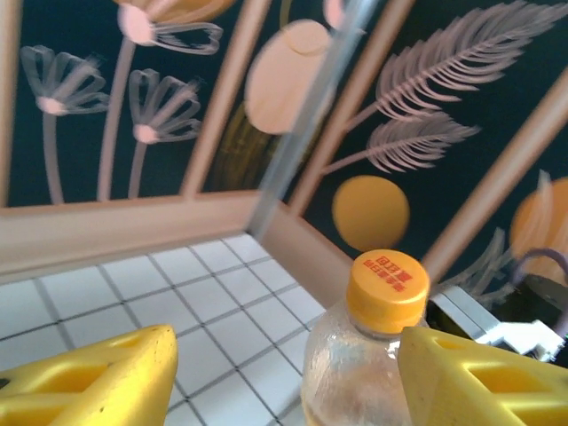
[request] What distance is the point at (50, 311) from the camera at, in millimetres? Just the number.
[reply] 525
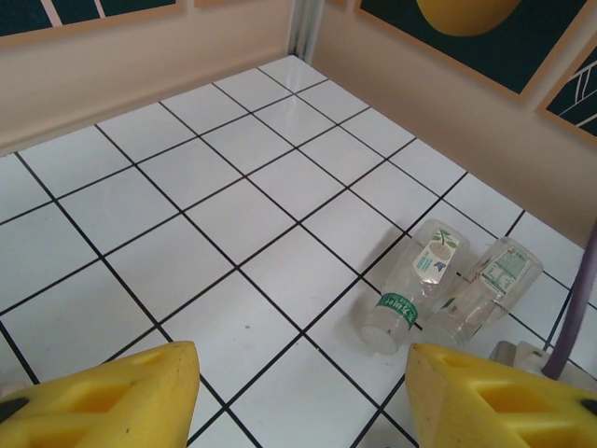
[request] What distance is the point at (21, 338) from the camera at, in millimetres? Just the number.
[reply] 323
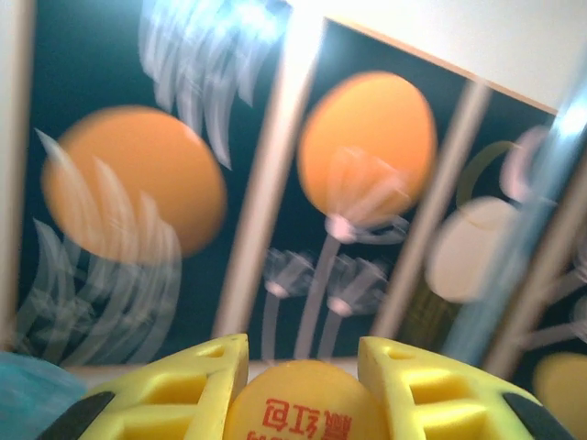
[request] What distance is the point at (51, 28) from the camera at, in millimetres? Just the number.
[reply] 416
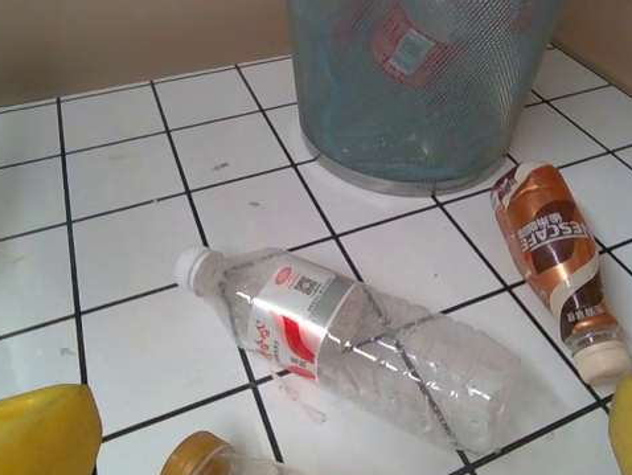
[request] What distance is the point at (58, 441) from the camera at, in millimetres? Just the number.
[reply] 85
